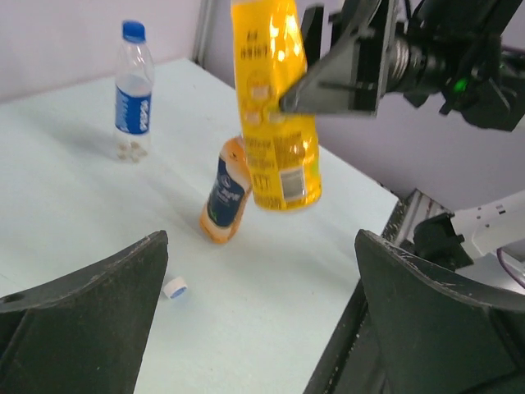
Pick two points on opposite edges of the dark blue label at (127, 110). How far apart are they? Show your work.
Physical size ≈ 5.3 cm
Edge pixels: (115, 110), (149, 112)
Size in the image = sqrt((149 - 115)^2 + (112 - 110)^2) = 34 px
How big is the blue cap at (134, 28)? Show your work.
Physical size ≈ 3.1 cm
Edge pixels: (134, 20), (134, 43)
Size in the image = 43 - 20 = 23 px
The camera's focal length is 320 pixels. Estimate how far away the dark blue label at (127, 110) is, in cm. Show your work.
Depth = focal length * physical size / size in the image = 320 * 5.3 / 34 = 49.9 cm
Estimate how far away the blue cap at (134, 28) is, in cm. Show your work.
Depth = focal length * physical size / size in the image = 320 * 3.1 / 23 = 43.1 cm
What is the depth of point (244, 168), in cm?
40.3
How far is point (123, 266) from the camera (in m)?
0.103
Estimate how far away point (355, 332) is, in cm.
49.5
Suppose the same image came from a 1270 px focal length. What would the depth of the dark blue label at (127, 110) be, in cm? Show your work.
Depth = focal length * physical size / size in the image = 1270 * 5.3 / 34 = 198.0 cm
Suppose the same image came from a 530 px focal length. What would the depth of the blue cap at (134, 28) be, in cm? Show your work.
Depth = focal length * physical size / size in the image = 530 * 3.1 / 23 = 71.4 cm
